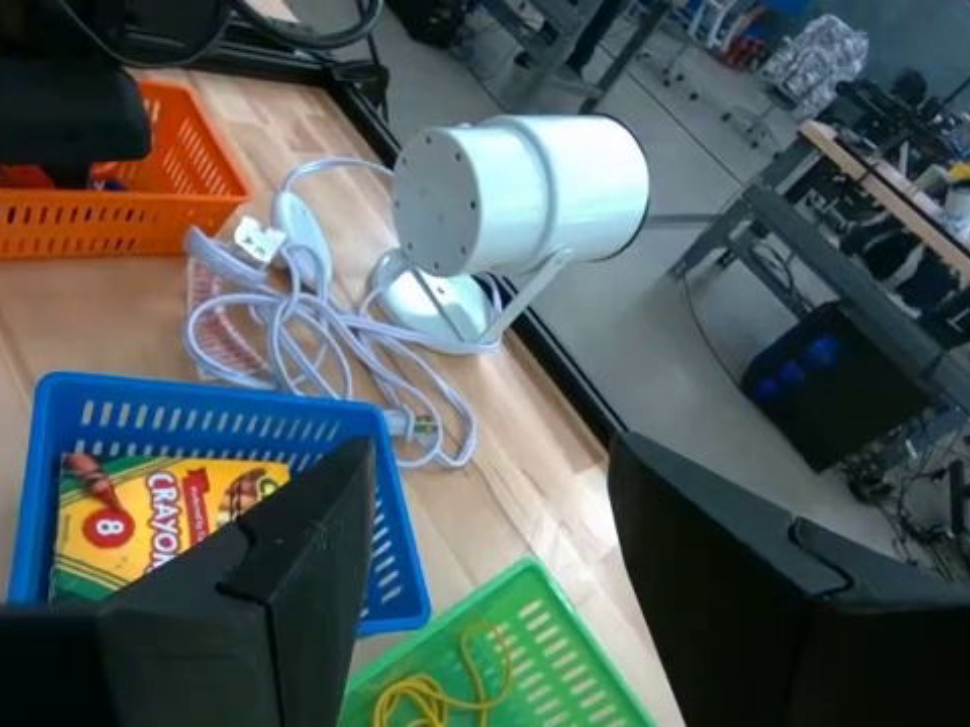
- the white cylinder located at (522,188) lateral offset from jaws: right 1.3 inches
- gripper tip distance to the green basket located at (566,683): 10.1 inches
- the yellow crayon box located at (140,503) relative to gripper: left 5.3 inches, then down 3.6 inches, then forward 5.2 inches
- left or right the orange basket located at (7,235): left
